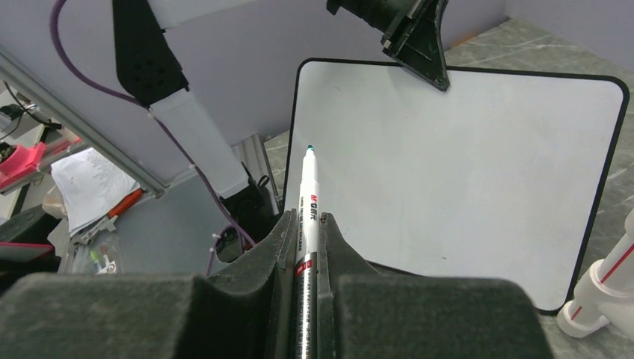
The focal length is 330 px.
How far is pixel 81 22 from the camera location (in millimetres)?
570

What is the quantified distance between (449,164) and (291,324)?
41.1 cm

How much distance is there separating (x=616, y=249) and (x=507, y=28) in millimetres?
716

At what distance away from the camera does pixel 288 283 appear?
9.8 centimetres

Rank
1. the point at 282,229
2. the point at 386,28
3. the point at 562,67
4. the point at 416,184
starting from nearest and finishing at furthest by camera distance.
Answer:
the point at 282,229 < the point at 386,28 < the point at 416,184 < the point at 562,67

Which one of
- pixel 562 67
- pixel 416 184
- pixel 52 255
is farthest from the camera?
pixel 52 255

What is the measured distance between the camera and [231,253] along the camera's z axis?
0.64m

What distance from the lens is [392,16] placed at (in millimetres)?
419

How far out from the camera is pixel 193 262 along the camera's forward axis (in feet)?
2.18

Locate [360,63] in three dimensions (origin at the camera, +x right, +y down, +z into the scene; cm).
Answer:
(5.6, -16.9, 47.7)

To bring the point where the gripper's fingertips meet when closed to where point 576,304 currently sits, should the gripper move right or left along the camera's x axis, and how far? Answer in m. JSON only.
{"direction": "right", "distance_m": 0.275}

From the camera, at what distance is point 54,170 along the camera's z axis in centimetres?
95.2

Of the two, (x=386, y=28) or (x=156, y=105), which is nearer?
(x=156, y=105)

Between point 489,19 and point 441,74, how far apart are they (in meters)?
0.56

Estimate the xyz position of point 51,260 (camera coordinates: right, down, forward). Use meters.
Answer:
(-0.779, 0.237, 0.922)

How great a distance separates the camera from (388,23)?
42.7 cm

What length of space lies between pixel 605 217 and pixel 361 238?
0.35 m

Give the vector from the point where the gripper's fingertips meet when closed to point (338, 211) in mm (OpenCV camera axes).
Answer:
(30, 35, 374)

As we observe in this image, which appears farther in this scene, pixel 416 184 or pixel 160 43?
pixel 416 184

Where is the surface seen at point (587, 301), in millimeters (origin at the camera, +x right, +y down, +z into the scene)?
(255, 118, 309)

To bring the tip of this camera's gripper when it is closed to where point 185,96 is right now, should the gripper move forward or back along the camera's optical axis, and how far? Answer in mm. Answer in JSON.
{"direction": "forward", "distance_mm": 251}

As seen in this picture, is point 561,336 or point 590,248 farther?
point 590,248

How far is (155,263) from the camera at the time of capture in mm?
703

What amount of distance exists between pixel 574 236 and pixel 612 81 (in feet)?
0.61

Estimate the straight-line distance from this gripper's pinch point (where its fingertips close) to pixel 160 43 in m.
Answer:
0.31

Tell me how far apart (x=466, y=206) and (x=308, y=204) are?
37.1cm

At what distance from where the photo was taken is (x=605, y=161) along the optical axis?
1.222ft
